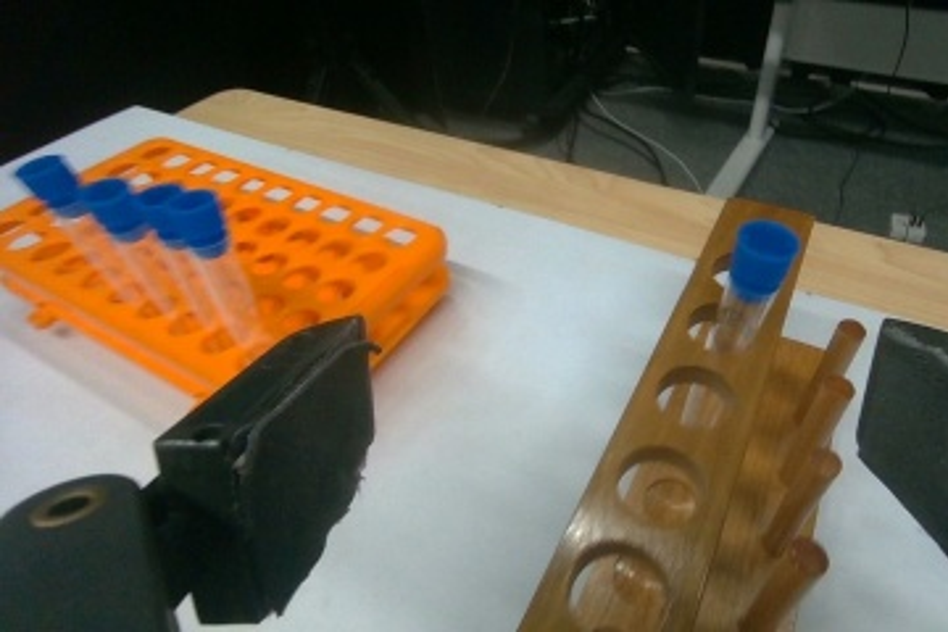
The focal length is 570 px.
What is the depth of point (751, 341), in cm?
17.8
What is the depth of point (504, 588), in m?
0.212
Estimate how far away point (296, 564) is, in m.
0.070
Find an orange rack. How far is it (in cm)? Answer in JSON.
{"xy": [338, 256], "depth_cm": 28.9}
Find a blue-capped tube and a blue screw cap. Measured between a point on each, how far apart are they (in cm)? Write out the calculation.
Blue-capped tube: pixel (106, 196), depth: about 19.5 cm
Blue screw cap: pixel (764, 251), depth: about 14.9 cm
Offset across the image: about 21.1 cm
Depth offset = 19.5 - 14.9 = 4.6 cm
Total distance = sqrt(offset across the image^2 + depth offset^2) = sqrt(21.1^2 + 4.6^2) = 21.6 cm
